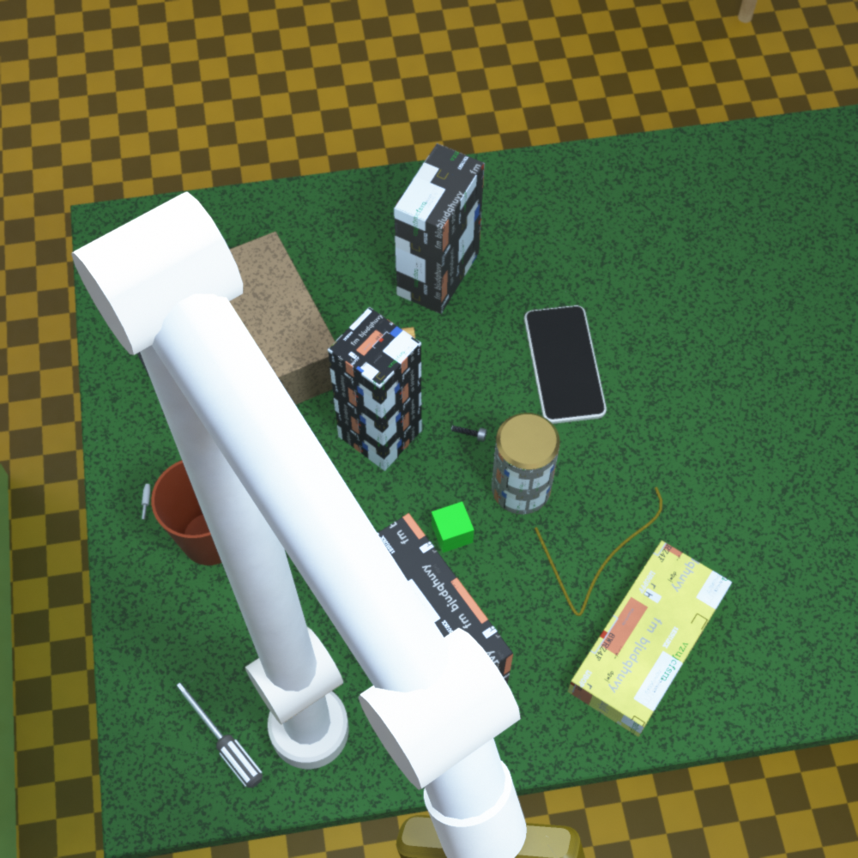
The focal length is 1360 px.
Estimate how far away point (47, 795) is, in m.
2.061
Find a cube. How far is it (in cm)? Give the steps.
Position in the image: (452, 527)
Opposite edges: (445, 507), (459, 546)
Size in pixels = √((459 − 445)² + (546 − 507)²) = 41 px
True size ≈ 4.5 cm
Depth = focal length × true size ÷ size in pixels = 1360 × 4.5 ÷ 41 = 149.3 cm
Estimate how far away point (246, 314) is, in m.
1.531
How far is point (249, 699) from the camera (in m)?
1.404
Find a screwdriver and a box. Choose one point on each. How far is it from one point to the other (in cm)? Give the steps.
Screwdriver: at (228, 746), depth ≈ 136.2 cm
Box: at (438, 227), depth ≈ 147.0 cm
Difference across the image ≈ 57.5 cm
Depth difference = 147.0 − 136.2 = 10.8 cm
Total distance = √(difference across the image² + depth difference²) = √(57.5² + 10.8²) = 58.5 cm
